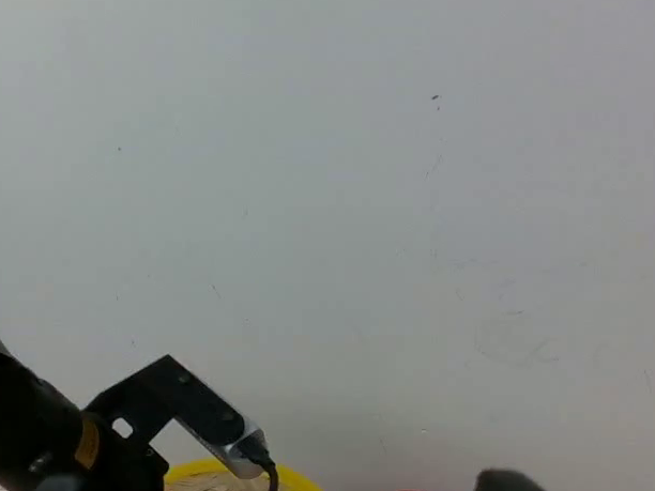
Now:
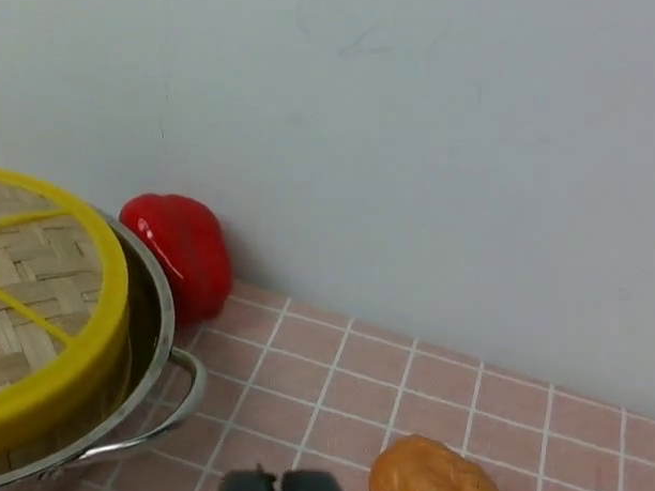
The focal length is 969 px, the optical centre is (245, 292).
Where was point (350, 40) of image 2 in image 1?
[523, 357]
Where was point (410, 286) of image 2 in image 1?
out of view
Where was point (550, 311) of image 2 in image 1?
out of view
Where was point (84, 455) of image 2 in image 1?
out of view
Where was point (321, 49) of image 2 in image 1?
[501, 366]
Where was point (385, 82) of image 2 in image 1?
[562, 385]
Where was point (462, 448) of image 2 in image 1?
out of view
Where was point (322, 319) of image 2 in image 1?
out of view
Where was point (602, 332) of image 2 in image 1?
out of view
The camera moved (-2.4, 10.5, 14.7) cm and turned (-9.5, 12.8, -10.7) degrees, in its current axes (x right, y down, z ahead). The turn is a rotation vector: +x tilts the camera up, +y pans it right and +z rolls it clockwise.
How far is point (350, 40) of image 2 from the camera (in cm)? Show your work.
Same point in image 1: (523, 357)
Lens distortion: small
Without the rotation = (523, 357) rotated by (9.5, -12.8, 10.7) degrees = (299, 226)
Disparity in y = 226 - 40 = 186 px
Pixels from centre = 226 - 292 = -66 px
Depth = (focal length × move down - pixels from centre × move ahead) / disparity = (969 × 10.5 - (-66) × 14.7) / 186 = (10174.5 - (-970.2)) / 186 = 11144.7 / 186 = 59.9 cm
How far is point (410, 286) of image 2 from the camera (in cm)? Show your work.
Same point in image 1: out of view, so can't triangulate
Depth by eye ≈ 68.8 cm
